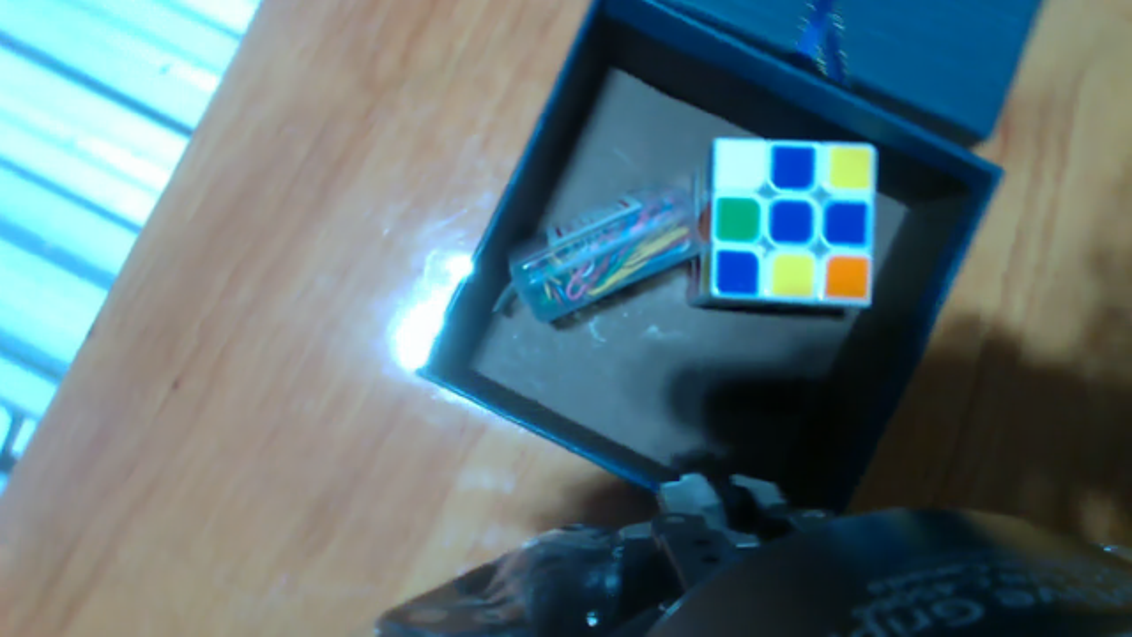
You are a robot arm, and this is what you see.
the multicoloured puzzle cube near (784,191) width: 2 inches
